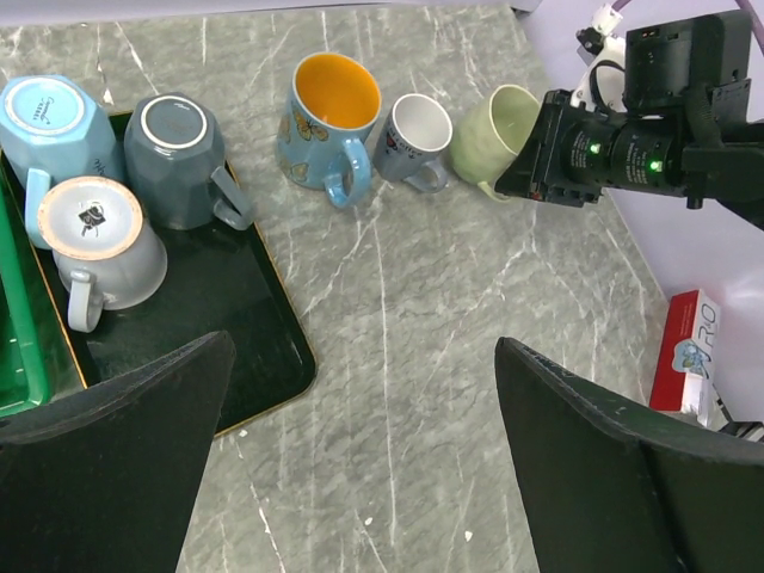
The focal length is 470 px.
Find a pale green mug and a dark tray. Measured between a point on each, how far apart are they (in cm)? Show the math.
Pale green mug: at (492, 134), depth ~ 49.3 cm
Dark tray: at (221, 285), depth ~ 44.7 cm
Offset in the image plane ~ 31.5 cm
Depth offset = 49.3 - 44.7 = 4.6 cm
Straight-line distance = sqrt(offset in the image plane**2 + depth offset**2) = sqrt(31.5**2 + 4.6**2) = 31.8 cm
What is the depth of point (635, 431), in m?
0.075
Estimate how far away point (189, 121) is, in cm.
36.3
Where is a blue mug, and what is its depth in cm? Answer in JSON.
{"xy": [56, 134], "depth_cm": 32.7}
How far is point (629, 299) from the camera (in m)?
0.640
